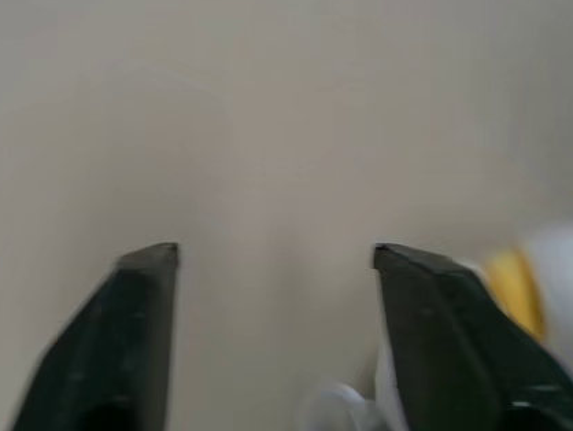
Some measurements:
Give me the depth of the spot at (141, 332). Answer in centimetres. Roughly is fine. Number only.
7
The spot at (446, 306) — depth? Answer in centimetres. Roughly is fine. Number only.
8
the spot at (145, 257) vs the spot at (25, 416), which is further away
spot at (145, 257)
